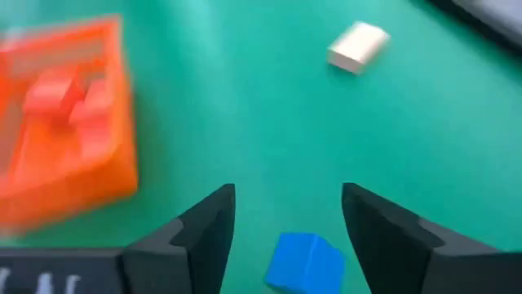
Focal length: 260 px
Gripper needs to face the blue cube. What's the shift across and up/down, in meters? No need to be exact. Digits only. Positive means right and down. Answer: (+0.01, +0.05)
Quick check: fingertips to the blue cube, along the approach axis, how far, in meters? No need to be exact. Digits only. Answer: 0.02
